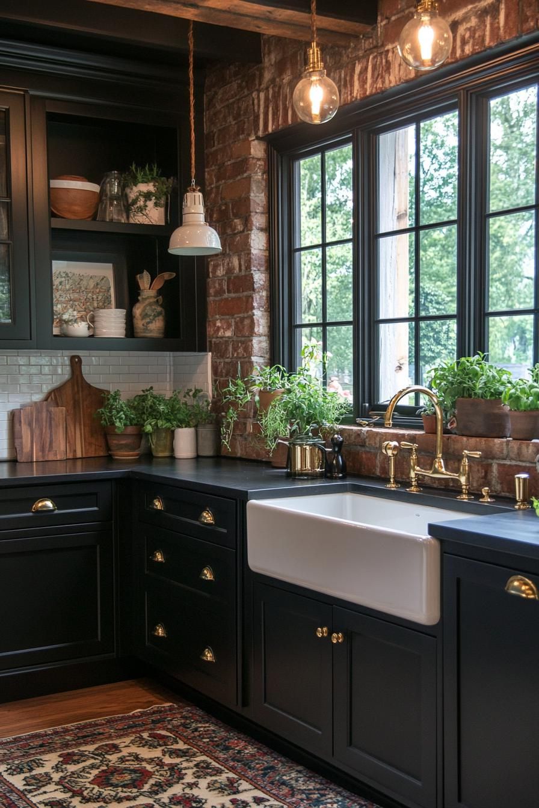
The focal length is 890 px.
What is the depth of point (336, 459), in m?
3.445
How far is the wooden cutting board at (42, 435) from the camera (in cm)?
426.6
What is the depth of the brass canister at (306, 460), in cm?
346.7
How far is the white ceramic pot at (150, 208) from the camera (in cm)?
437.5
